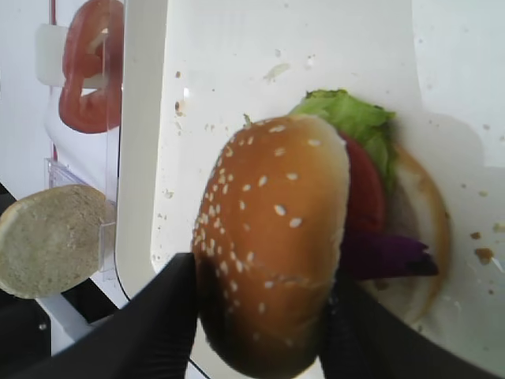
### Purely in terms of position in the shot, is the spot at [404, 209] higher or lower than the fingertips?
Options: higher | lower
higher

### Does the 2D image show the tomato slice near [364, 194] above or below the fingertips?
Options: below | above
above

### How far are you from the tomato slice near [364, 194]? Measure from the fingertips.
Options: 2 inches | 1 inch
2 inches

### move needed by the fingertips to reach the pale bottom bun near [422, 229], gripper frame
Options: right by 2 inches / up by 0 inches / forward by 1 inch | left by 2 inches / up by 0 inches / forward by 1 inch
right by 2 inches / up by 0 inches / forward by 1 inch

